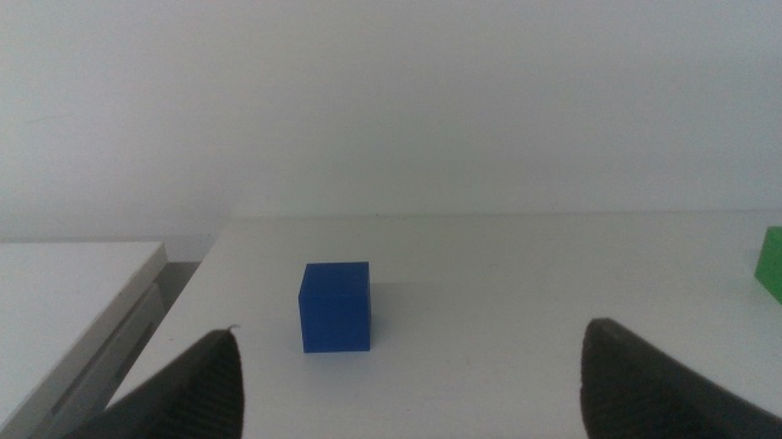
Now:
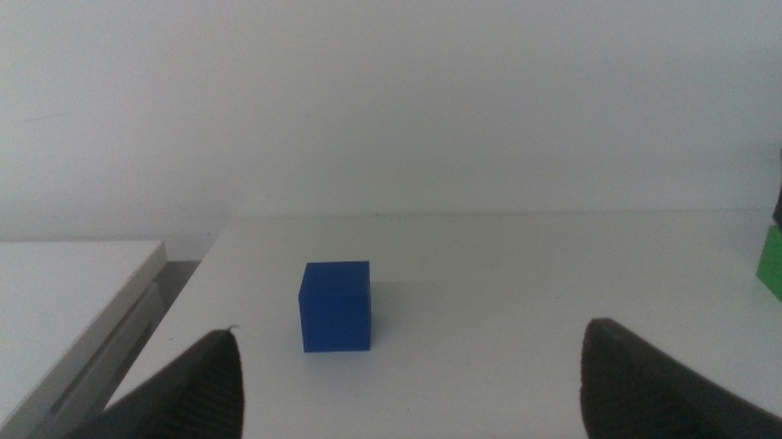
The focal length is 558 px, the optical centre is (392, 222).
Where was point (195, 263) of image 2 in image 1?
[195, 264]
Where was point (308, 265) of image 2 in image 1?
[308, 266]
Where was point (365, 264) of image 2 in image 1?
[365, 265]
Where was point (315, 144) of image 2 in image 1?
[315, 145]
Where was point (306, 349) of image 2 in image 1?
[306, 349]
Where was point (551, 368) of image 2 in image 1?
[551, 368]
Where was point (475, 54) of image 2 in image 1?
[475, 56]
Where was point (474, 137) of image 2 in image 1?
[473, 138]
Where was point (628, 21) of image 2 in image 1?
[627, 22]
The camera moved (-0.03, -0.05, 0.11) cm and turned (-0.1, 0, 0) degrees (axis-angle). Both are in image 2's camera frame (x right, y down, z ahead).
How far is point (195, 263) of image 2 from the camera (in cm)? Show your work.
Match in image 1: (195, 264)
Lens distortion: small
Without the rotation = (195, 264) rotated by (0.1, 0, 0) degrees = (195, 263)
Parallax in x = 195 - 195 = 0 px, too small to triangulate
Estimated depth ≈ 64.3 cm
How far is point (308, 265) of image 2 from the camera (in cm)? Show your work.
Match in image 1: (308, 266)
Lens distortion: small
Without the rotation = (308, 266) rotated by (0.1, 0, 0) degrees = (308, 265)
Parallax in x = 308 - 308 = 0 px, too small to triangulate
Estimated depth ≈ 44.9 cm
